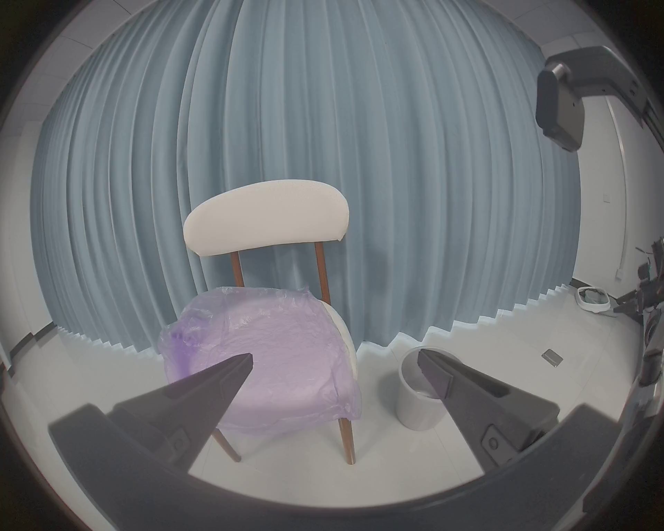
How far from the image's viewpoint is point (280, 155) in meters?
0.551

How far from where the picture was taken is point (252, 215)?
1.594ft

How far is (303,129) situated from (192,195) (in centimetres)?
48.2

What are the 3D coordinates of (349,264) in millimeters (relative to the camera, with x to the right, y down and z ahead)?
(68, -7, 676)

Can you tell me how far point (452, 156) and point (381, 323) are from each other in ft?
2.811

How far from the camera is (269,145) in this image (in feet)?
1.819

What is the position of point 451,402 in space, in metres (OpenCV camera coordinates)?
(0.054, 0.062, 0.059)

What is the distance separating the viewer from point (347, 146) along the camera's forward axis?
58.8 cm

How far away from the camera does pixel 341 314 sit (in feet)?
2.490

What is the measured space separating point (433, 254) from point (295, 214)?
58.8cm

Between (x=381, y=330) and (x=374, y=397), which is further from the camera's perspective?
(x=381, y=330)

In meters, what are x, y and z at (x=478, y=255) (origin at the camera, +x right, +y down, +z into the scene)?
(0.778, -0.054, 0.788)

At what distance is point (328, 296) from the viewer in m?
0.630

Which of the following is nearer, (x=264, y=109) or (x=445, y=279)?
(x=264, y=109)

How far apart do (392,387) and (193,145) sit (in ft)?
4.129

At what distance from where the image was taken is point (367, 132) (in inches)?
23.37

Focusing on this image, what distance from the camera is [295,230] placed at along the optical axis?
1.652 ft

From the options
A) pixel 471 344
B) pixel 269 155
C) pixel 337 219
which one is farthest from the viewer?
pixel 471 344

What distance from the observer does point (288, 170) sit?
0.570 m

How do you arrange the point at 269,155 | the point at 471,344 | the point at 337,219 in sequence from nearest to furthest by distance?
the point at 337,219 < the point at 269,155 < the point at 471,344

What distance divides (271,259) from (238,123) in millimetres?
549

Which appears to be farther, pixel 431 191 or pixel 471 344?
pixel 471 344

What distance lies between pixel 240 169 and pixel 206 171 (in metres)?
0.137
